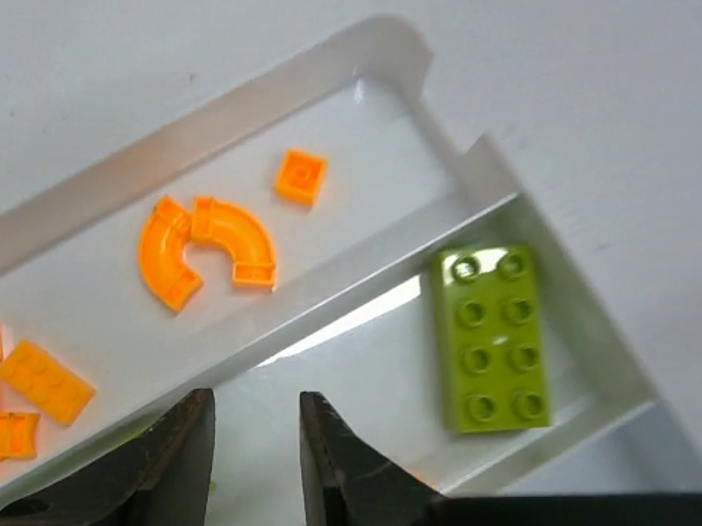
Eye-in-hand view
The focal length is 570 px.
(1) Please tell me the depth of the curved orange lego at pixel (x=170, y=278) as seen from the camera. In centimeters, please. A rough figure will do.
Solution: 21
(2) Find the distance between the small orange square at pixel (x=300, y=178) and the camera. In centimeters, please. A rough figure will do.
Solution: 22
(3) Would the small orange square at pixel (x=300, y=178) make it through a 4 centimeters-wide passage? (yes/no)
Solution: Yes.
